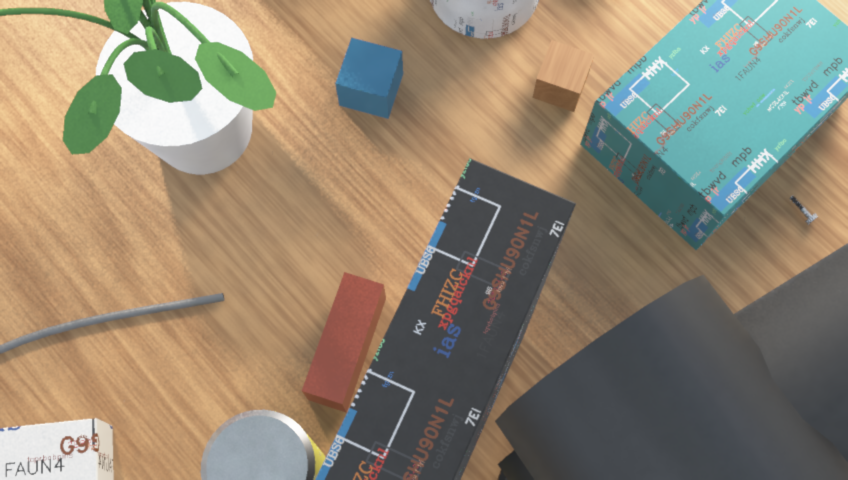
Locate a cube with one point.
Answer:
(369, 78)

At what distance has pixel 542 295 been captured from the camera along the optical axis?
781 millimetres

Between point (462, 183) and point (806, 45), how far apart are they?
0.364 metres

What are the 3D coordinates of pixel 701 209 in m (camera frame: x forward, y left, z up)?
(0.733, -0.186, 0.020)

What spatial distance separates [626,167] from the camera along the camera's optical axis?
2.555 feet

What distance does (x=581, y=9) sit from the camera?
848 mm

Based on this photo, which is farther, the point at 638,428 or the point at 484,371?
the point at 484,371

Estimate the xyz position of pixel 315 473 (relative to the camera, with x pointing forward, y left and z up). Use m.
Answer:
(0.632, 0.063, -0.135)

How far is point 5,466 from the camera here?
0.709 meters

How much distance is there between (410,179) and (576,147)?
0.413ft

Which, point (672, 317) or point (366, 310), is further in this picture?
point (366, 310)

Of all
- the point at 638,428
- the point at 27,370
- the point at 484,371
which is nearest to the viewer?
the point at 638,428

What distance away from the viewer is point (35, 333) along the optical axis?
0.768 metres

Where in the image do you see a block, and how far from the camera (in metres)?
(344,342), 0.731 metres

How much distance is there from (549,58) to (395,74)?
0.371 ft

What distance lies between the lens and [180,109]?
72.2 cm

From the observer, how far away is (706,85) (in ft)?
2.435

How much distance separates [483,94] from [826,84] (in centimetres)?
24.3

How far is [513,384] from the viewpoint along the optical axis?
762mm
